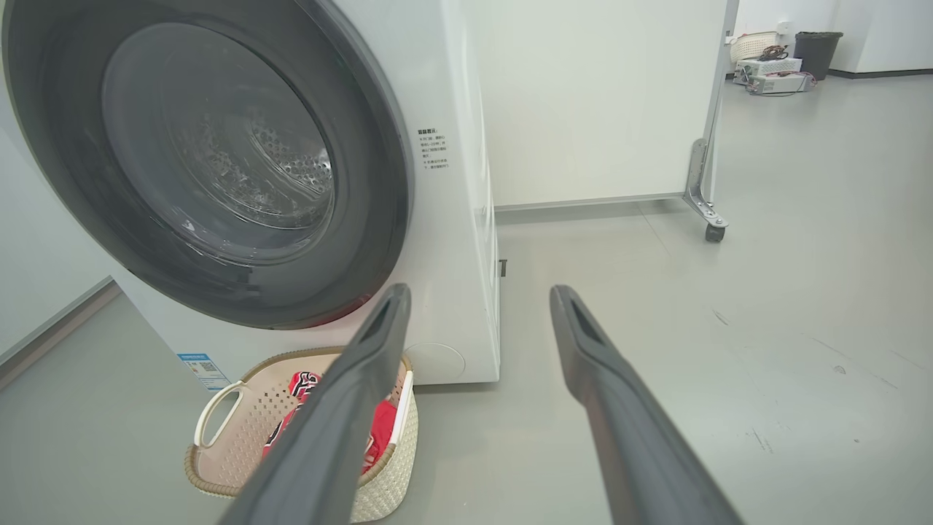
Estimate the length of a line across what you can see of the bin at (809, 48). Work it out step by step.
True span ~ 21.8 cm
Endpoints: (795, 43), (831, 58)
Span in the image = sqrt((831 - 795)**2 + (58 - 43)**2) = 39 px
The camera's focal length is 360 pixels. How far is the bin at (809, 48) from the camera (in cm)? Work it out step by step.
Depth = focal length * true span / span in the image = 360 * 21.8 / 39 = 201.2 cm
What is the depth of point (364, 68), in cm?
32.5
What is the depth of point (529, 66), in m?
0.82
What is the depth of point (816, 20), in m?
1.90
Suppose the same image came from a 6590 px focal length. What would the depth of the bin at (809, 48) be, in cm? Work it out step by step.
Depth = focal length * true span / span in the image = 6590 * 21.8 / 39 = 3683.6 cm
